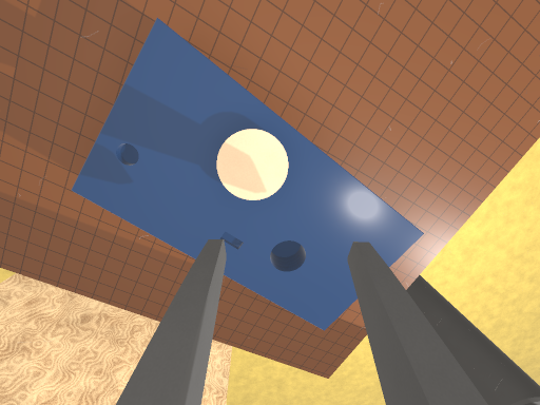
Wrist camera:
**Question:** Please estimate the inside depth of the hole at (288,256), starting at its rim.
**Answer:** 19 millimeters.

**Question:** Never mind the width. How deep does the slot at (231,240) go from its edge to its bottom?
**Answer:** 3 millimeters.

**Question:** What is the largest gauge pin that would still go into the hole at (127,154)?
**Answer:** 13 millimeters.

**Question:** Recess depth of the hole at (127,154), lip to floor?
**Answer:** 5 millimeters.

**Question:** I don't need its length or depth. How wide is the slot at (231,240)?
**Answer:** 7 millimeters.

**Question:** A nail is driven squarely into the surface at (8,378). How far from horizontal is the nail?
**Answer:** 0°.

